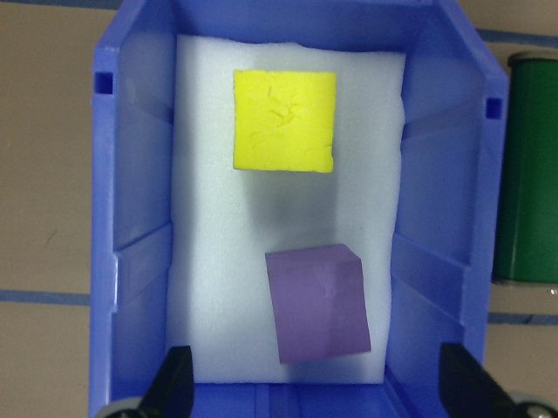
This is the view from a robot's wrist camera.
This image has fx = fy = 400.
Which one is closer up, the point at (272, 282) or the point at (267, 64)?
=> Closer: the point at (272, 282)
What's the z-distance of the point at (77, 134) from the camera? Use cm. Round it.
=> Maybe 32 centimeters.
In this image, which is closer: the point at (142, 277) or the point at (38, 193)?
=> I'd say the point at (142, 277).
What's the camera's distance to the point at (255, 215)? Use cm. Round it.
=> About 31 centimeters.
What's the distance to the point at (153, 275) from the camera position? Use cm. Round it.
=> 27 centimeters from the camera.
